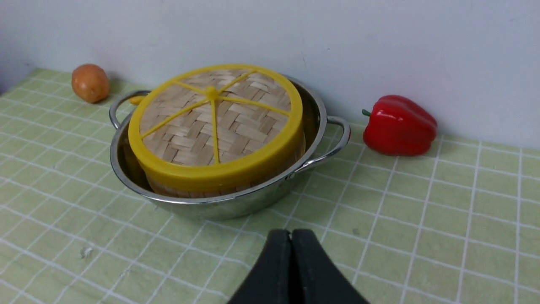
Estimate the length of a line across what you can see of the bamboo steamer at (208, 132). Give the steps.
Actual span ≈ 21.5 cm
Opposite edges: (132, 151), (302, 109)
Apparent span = √((302 - 132)² + (151 - 109)²) = 175 px
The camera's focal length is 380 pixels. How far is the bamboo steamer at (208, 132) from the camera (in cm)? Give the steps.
Depth = focal length × actual span / apparent span = 380 × 21.5 / 175 = 46.7 cm
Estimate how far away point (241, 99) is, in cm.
48.4
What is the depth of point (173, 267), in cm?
43.5
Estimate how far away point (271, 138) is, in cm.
45.1
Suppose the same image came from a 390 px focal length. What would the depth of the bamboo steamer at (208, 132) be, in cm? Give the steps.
Depth = focal length × actual span / apparent span = 390 × 21.5 / 175 = 47.9 cm
